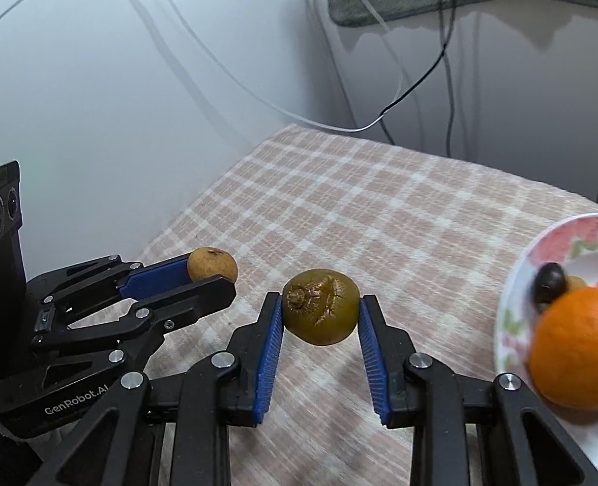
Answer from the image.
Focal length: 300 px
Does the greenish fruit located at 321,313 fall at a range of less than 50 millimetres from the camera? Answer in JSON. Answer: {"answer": false}
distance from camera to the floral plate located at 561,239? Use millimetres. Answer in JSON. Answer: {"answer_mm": 145}
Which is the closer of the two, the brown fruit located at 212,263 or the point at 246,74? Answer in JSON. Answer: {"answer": "brown fruit located at 212,263"}
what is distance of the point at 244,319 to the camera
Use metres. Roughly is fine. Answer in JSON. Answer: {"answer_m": 0.25}
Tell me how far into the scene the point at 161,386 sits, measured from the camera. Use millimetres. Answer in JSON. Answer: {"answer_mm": 74}
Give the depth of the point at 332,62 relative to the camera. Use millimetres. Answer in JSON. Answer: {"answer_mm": 482}
